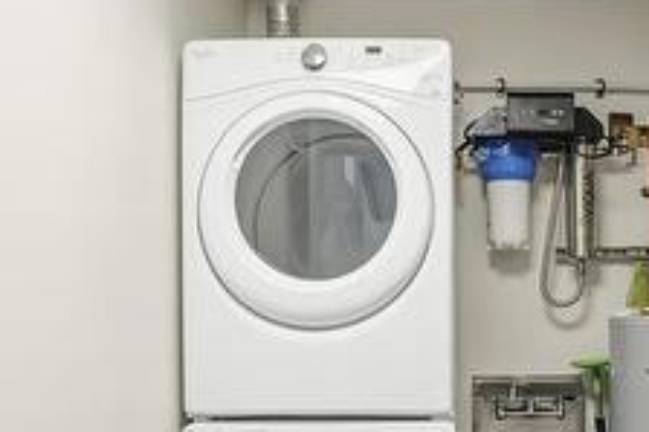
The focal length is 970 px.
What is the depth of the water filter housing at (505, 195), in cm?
304.5
